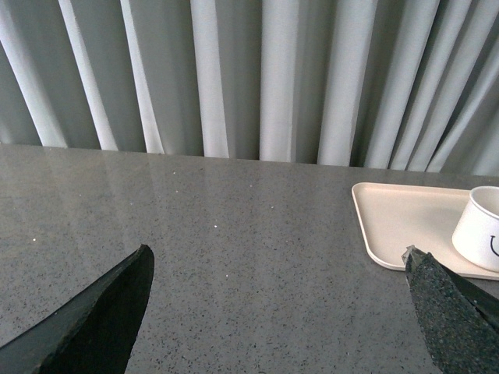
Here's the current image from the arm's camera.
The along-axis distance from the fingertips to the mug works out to 23.8 cm.
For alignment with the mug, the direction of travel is right.
